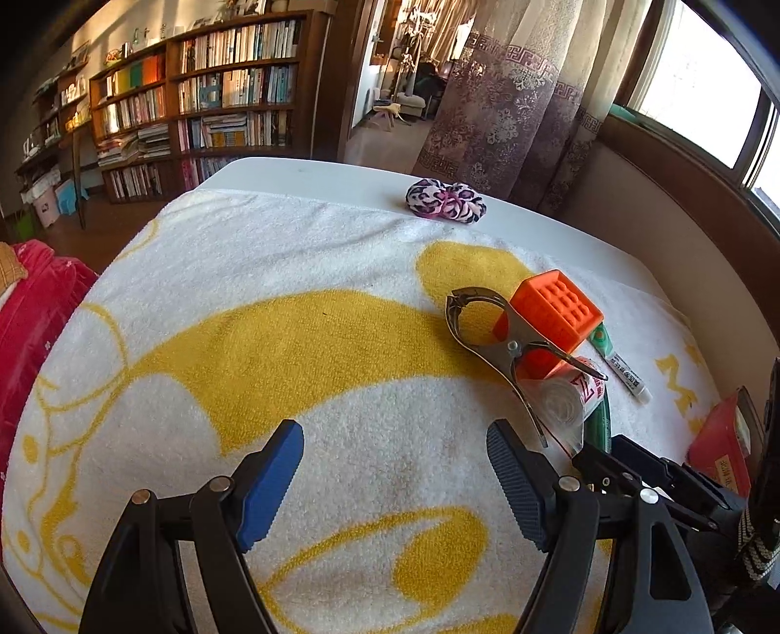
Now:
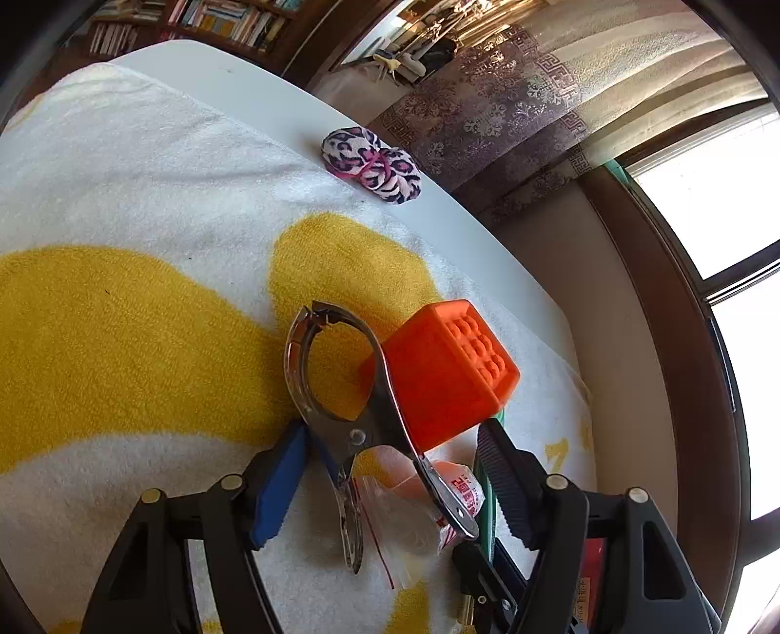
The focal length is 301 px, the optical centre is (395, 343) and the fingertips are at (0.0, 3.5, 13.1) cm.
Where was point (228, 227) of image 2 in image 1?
[382, 265]
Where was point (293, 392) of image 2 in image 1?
[463, 343]
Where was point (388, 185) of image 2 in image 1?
[464, 211]
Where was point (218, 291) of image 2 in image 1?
[396, 300]
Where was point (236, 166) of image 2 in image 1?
[362, 231]
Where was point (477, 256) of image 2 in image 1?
[548, 238]
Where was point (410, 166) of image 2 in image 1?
[471, 192]
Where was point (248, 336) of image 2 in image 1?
[426, 319]
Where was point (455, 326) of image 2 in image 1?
[546, 290]
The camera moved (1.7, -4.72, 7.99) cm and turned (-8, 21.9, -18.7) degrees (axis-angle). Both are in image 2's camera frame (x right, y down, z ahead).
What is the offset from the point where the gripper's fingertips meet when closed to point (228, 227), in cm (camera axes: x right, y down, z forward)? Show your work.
Match in image 1: (382, 265)
Lens distortion: too large to triangulate
Depth ≈ 12.9 cm
Right of the camera ≈ -8.6 cm
Down from the camera ≈ -6.0 cm
From the fingertips = (right, down, depth) - fingertips = (-8.6, -6.0, 12.9) - (0.0, 3.5, 13.1) = (-8.6, -9.5, -0.2) cm
Between the fingers? no
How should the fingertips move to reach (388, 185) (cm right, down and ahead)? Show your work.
Match in image 1: (464, 211)
Lens distortion: too large to triangulate
Depth ≈ 21.8 cm
Right of the camera ≈ -0.5 cm
Down from the camera ≈ -12.7 cm
From the fingertips = (right, down, depth) - fingertips = (-0.5, -12.7, 21.8) - (0.0, 3.5, 13.1) = (-0.5, -16.2, 8.7) cm
Between the fingers? no
